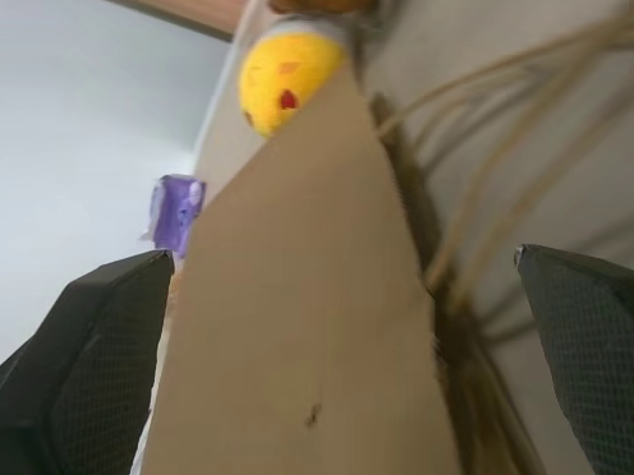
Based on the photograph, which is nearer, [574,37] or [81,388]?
[81,388]

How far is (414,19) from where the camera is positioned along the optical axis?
0.239m

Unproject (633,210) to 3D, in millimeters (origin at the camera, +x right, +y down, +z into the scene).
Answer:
(70, -6, 112)

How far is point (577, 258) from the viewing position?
0.089 meters

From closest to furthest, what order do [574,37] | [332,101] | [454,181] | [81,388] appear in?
[81,388] → [574,37] → [454,181] → [332,101]

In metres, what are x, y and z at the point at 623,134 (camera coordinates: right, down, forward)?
(0.070, -0.024, 0.117)

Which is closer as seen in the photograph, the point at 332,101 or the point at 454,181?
the point at 454,181

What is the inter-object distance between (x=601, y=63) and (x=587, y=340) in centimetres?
8.0

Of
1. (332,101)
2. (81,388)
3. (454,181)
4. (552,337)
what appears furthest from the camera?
(332,101)

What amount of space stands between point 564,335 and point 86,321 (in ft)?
0.249

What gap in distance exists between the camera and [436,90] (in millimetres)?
186

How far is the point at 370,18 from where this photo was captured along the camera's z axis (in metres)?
0.296

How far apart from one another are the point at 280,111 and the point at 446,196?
144 mm

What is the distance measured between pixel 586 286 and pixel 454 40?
0.146 m

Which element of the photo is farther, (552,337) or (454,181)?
(454,181)

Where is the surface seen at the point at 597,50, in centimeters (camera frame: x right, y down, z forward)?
(7.1, -4.7, 12.8)

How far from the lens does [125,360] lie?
75 mm

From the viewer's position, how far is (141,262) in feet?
0.289

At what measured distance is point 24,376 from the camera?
5.9 cm

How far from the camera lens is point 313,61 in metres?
0.287

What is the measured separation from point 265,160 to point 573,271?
0.702ft

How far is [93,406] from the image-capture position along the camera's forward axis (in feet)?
0.212

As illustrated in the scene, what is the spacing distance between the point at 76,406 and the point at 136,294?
0.075 feet
